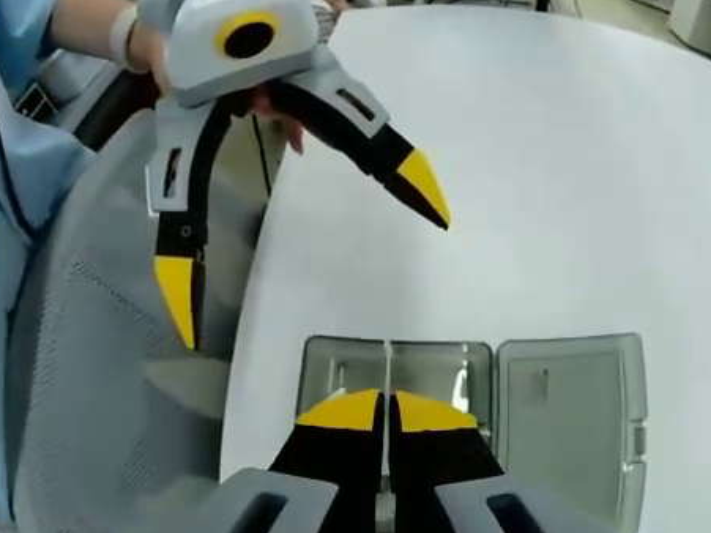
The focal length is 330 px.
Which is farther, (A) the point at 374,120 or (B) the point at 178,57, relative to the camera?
(A) the point at 374,120

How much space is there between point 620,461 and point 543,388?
87 mm

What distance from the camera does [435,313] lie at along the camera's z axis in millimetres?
242

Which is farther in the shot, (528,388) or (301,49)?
(528,388)

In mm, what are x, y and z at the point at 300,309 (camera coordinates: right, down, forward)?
(-45, 35, 265)

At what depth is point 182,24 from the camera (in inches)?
3.51

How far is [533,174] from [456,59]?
0.23 metres

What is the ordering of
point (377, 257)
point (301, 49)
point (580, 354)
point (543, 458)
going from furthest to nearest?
point (377, 257) > point (580, 354) > point (543, 458) > point (301, 49)

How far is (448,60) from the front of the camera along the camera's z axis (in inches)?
14.96

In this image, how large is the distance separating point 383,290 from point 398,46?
38.2 cm

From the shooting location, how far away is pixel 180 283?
14.7 cm

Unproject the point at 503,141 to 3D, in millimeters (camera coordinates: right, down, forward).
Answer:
(151, -128, 301)

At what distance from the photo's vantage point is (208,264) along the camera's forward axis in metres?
0.28

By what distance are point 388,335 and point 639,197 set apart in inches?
11.27

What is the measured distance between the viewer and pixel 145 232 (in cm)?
23.0

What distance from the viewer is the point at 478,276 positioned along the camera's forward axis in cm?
24.7

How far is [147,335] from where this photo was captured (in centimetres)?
23.4

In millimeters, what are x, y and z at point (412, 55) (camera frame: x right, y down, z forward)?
(74, -296, 397)

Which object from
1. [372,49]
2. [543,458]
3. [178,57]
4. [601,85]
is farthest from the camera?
[372,49]

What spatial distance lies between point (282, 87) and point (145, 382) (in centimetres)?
24.7

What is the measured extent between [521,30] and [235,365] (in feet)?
2.02

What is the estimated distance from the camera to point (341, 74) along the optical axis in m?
0.17

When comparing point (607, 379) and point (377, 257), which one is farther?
point (377, 257)
